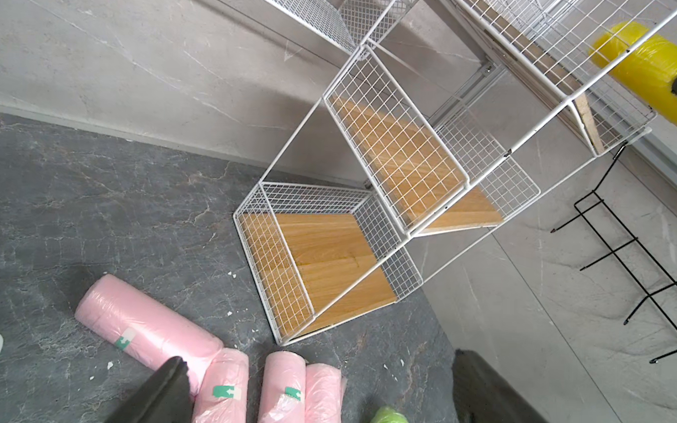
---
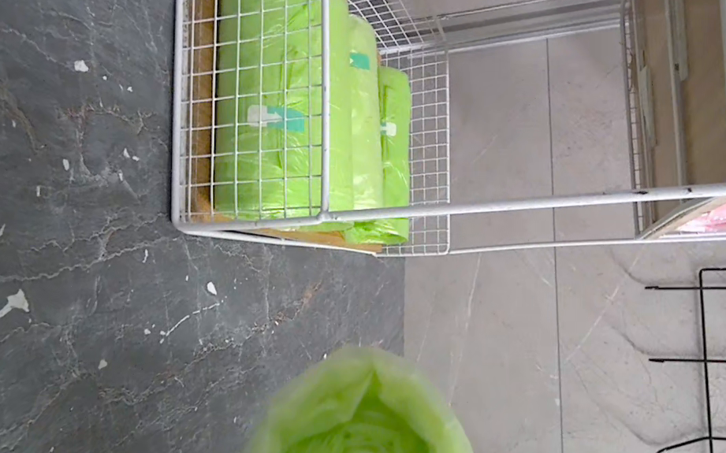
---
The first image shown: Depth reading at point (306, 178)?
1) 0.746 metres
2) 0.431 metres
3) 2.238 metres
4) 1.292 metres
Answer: 1
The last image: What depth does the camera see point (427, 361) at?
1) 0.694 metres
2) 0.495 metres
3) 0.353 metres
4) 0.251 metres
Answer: 1
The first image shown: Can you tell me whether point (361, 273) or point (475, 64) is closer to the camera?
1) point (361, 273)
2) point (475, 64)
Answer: 1
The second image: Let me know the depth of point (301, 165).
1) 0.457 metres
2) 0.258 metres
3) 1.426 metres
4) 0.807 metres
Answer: 2
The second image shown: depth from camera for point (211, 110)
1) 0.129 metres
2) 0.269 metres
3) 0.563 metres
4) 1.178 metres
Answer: 2
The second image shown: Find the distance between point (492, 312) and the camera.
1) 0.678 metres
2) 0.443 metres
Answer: 1
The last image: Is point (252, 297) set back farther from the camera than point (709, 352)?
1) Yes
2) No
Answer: 2
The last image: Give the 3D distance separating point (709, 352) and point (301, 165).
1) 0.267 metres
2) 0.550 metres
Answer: 2
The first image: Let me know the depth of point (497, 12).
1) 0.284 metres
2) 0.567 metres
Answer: 1
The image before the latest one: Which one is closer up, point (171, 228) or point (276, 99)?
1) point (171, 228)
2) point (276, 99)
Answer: 1
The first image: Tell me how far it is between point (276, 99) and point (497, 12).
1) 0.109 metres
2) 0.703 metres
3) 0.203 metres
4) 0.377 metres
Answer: 4
